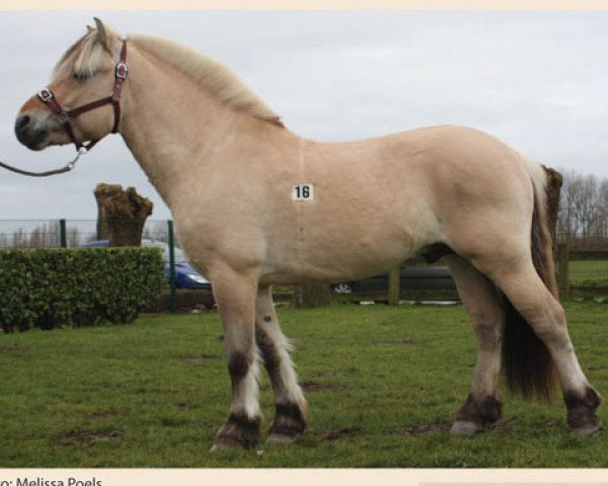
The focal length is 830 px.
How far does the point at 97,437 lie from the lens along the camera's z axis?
19.4 ft

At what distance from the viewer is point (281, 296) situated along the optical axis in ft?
64.4

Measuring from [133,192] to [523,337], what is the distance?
12922 millimetres

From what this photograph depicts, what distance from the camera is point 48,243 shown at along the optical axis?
632 inches

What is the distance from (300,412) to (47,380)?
13.0ft

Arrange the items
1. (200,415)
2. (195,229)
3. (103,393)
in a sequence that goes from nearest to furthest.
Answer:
(195,229), (200,415), (103,393)

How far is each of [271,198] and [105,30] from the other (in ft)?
5.14

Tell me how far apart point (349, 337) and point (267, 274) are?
262 inches

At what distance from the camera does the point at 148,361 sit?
999 centimetres

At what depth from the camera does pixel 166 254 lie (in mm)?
19203

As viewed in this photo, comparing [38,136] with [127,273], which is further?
[127,273]

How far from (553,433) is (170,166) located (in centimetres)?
314

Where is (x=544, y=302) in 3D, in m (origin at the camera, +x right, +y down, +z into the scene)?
(1.56, 0.38, 5.37)

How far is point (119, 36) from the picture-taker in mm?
5664

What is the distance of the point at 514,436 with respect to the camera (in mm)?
5562

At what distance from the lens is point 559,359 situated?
5434mm

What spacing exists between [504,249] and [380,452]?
59.3 inches

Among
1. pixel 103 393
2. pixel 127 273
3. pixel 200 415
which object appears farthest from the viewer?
pixel 127 273

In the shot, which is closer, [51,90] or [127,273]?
[51,90]

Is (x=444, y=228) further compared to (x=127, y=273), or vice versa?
(x=127, y=273)

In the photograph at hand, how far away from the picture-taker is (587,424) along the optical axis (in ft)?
17.6

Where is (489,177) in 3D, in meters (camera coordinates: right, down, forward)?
(1.20, -0.42, 5.35)

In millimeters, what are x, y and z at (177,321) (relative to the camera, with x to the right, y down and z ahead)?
(-2344, 1459, 15406)
